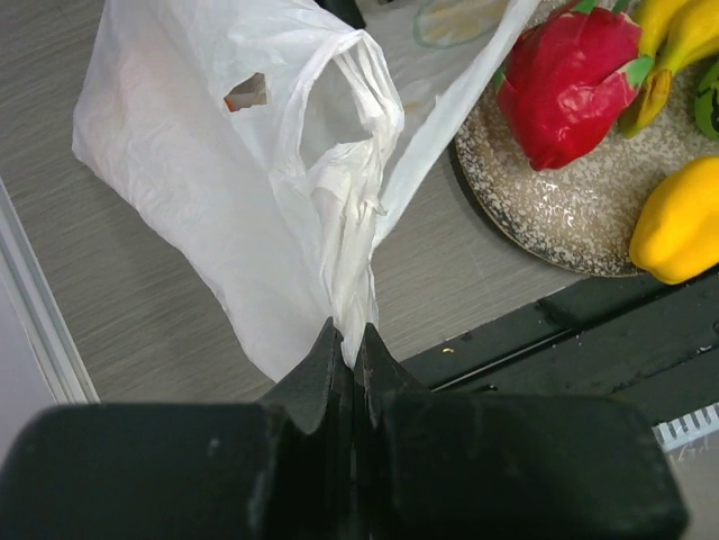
Camera-to-point x=5, y=442 range? About 0.386 m.
closer to camera: point x=327, y=330 or point x=1, y=363? Point x=327, y=330.
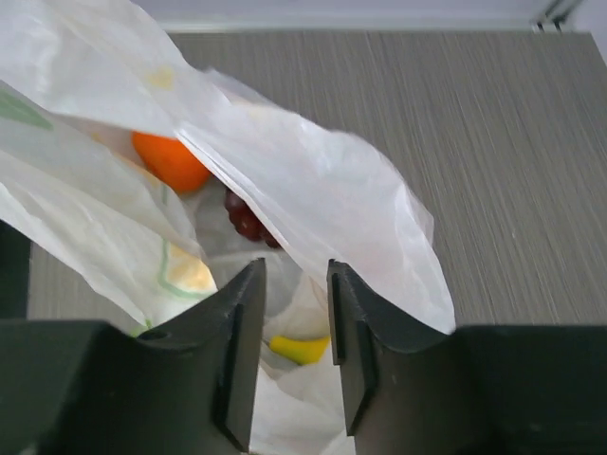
Camera-to-point x=72, y=25 range? About 0.197 m.
closer to camera: point x=348, y=397 or point x=505, y=301? Point x=348, y=397.
